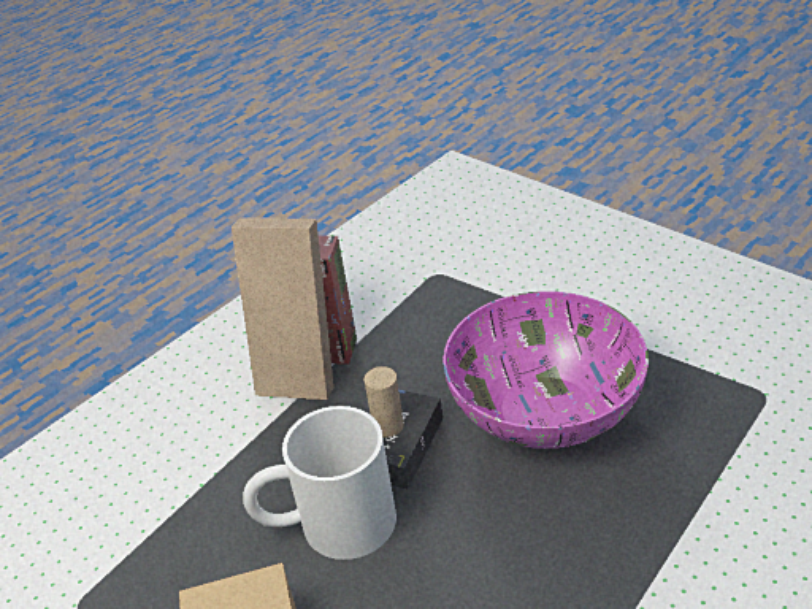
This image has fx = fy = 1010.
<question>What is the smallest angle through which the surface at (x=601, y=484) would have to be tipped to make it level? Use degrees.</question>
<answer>0</answer>
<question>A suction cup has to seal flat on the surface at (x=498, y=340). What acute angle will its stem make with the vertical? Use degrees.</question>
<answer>53</answer>
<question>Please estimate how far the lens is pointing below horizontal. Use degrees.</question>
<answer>39</answer>
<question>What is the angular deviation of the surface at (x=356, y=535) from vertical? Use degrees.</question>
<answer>0</answer>
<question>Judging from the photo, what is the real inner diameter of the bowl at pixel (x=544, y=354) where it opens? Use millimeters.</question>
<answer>159</answer>
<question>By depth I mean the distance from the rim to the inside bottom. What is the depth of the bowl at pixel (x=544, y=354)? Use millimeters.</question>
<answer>60</answer>
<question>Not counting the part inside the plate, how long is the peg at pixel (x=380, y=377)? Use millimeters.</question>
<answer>54</answer>
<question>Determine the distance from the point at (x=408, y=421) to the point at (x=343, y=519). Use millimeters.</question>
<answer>124</answer>
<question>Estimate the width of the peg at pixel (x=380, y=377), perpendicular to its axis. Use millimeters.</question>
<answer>25</answer>
